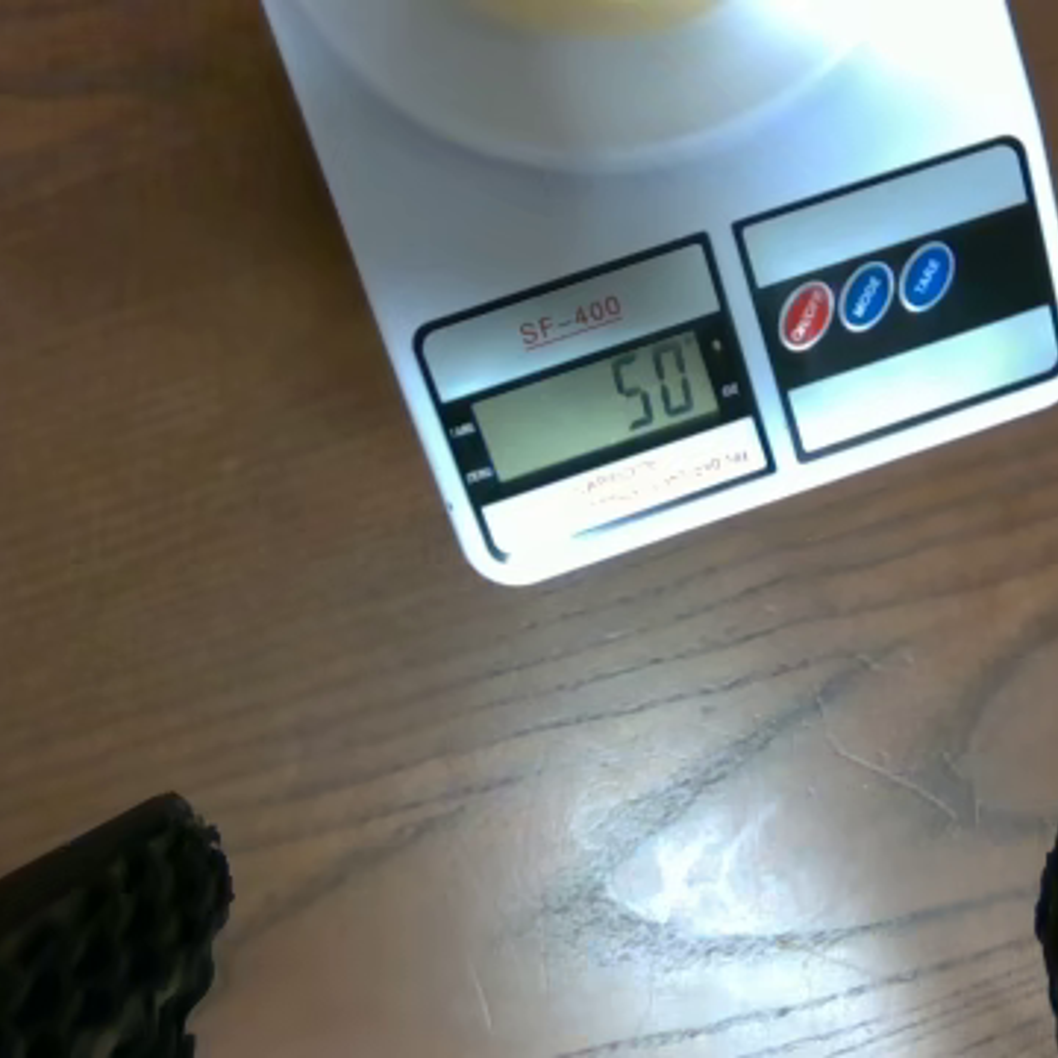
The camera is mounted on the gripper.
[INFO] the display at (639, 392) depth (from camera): 21 centimeters.
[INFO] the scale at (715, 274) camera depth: 21 centimeters.
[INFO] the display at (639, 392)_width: 2 centimeters.
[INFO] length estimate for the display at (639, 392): 5 centimeters.
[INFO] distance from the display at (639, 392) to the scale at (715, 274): 3 centimeters.
